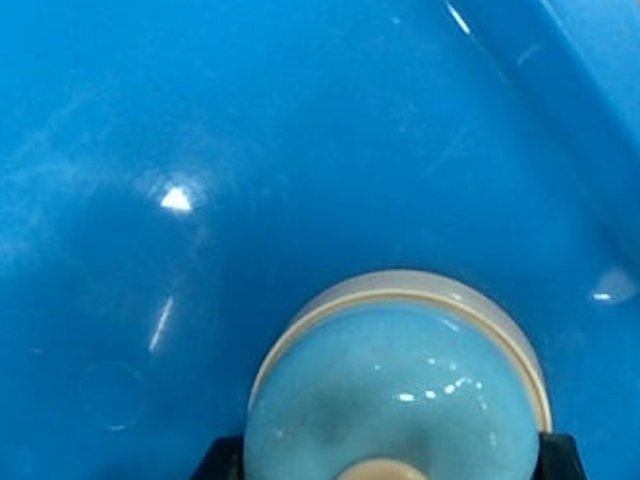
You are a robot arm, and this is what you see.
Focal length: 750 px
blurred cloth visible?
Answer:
No
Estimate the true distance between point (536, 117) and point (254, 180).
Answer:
Approximately 6.2cm
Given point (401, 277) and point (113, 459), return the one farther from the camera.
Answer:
Point (113, 459)
